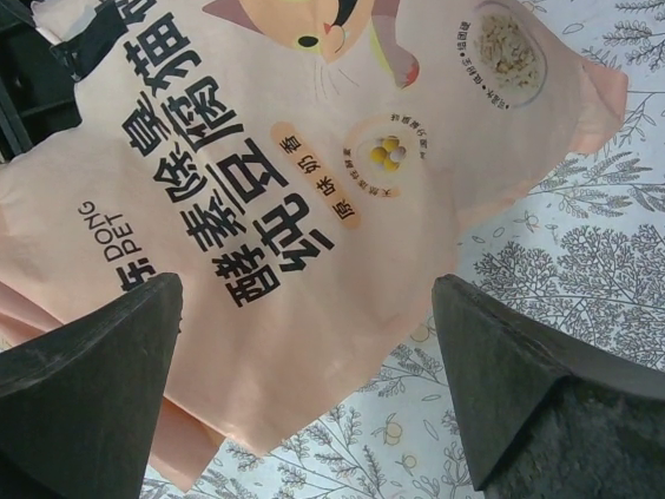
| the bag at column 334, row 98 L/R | right |
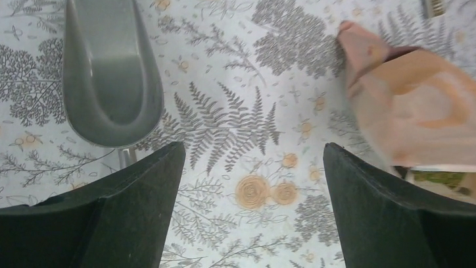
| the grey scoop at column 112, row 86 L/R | left |
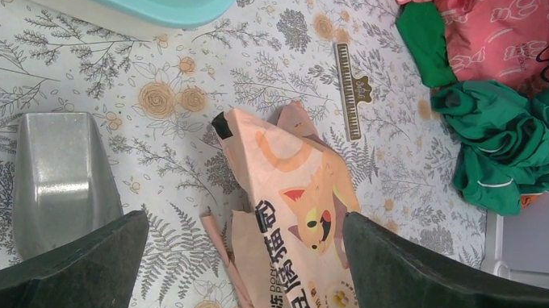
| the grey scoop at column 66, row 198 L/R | left |
